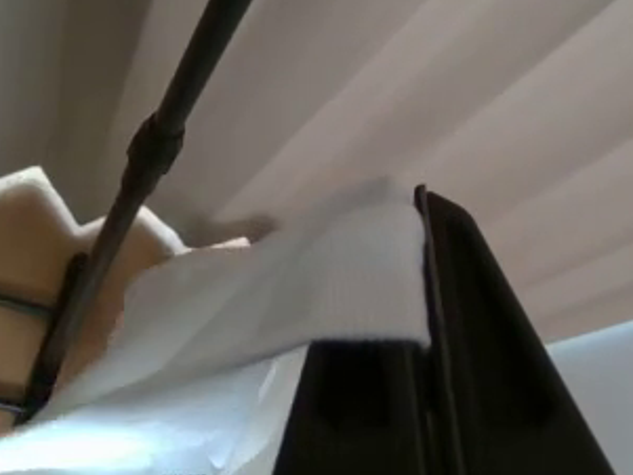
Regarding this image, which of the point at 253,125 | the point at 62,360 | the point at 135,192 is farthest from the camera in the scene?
the point at 62,360

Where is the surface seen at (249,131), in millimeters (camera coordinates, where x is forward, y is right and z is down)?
(1017, -96, -154)

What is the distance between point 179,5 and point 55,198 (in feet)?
2.25

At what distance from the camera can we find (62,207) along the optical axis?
1.34m

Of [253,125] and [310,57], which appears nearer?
[310,57]

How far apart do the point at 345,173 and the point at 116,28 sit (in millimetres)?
383

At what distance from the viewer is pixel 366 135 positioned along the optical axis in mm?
952

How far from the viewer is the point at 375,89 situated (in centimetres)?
84.9

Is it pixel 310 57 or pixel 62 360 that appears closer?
pixel 310 57

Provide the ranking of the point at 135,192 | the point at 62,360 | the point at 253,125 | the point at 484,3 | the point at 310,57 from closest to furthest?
the point at 135,192 < the point at 484,3 < the point at 310,57 < the point at 253,125 < the point at 62,360

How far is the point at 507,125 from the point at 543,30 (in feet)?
0.55

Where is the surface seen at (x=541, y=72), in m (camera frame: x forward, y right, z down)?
(0.752, 0.252, -0.183)

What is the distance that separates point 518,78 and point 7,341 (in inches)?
37.57

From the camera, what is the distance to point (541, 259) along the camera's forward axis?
1147 millimetres

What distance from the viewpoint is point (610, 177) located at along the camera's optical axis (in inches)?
35.05

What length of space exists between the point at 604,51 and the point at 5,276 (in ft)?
3.44

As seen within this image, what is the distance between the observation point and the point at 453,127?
0.88 meters

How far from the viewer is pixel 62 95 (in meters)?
1.09

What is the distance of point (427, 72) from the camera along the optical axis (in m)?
0.81

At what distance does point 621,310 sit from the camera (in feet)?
4.02

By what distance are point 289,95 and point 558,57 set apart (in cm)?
34.7

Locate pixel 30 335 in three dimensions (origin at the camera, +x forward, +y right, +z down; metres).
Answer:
(1.232, -0.501, 0.174)

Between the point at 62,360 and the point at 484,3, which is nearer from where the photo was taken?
the point at 484,3
